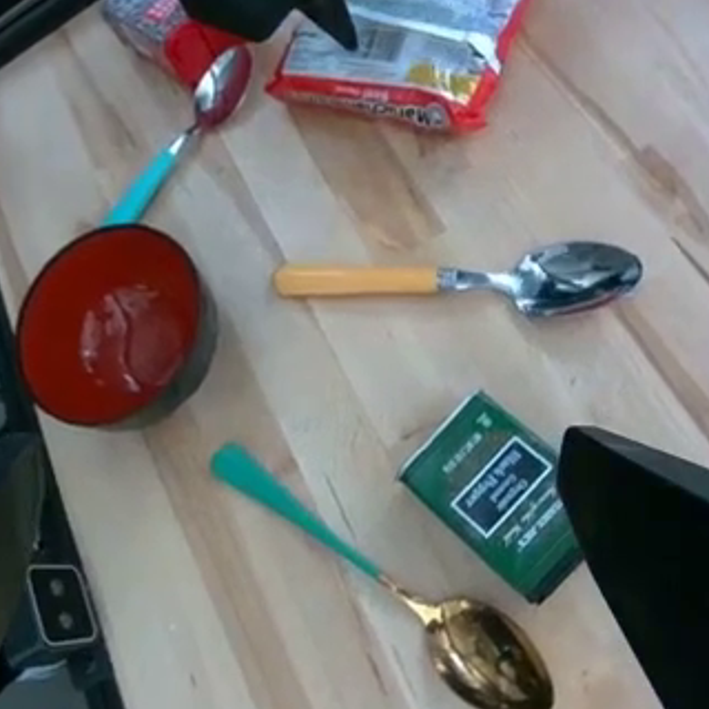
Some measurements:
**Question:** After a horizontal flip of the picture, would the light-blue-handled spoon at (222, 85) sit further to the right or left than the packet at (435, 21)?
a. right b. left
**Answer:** a. right

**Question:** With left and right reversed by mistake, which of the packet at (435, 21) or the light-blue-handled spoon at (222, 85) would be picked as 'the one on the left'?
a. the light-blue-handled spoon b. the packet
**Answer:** b. the packet

